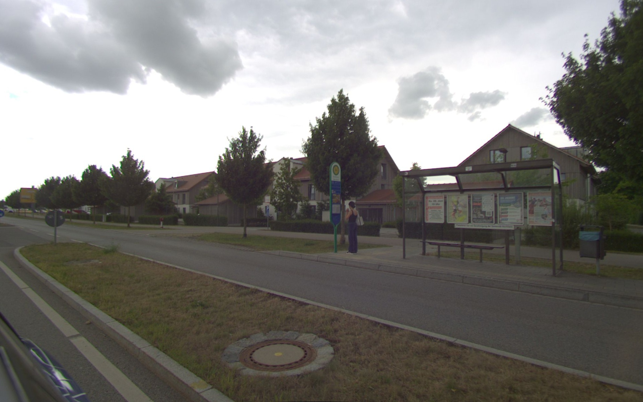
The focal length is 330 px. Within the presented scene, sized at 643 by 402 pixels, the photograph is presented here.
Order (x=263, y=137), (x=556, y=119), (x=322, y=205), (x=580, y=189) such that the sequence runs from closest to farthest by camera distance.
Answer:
(x=556, y=119) < (x=263, y=137) < (x=580, y=189) < (x=322, y=205)

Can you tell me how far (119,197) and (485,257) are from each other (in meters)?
32.0

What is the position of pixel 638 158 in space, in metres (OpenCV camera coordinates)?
(6.62, -0.83, 6.88)

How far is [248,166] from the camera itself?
19.1 metres

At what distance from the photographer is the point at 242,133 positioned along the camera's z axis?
20155 mm

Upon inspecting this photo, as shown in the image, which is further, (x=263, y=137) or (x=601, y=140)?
(x=263, y=137)

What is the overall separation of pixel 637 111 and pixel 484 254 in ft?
19.1

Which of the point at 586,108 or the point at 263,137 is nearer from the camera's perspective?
the point at 586,108

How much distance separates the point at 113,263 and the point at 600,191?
80.6m

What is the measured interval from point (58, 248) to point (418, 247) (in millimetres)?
13611

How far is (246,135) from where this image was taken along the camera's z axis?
2055 cm

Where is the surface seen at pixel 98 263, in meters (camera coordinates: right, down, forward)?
(-5.43, 1.55, 8.31)

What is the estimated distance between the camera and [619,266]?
9081 mm

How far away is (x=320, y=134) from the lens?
47.2ft

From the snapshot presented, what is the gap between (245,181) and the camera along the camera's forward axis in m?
19.1

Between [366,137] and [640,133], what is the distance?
837 centimetres

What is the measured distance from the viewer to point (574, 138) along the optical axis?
351 inches

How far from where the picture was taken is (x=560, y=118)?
902 centimetres

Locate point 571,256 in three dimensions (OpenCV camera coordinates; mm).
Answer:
(8467, 1812, 11076)

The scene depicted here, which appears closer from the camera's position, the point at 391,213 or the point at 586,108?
the point at 586,108

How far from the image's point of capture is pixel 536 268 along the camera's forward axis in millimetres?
8365

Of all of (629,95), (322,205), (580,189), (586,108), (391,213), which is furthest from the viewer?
(322,205)

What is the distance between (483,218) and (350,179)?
6.58m
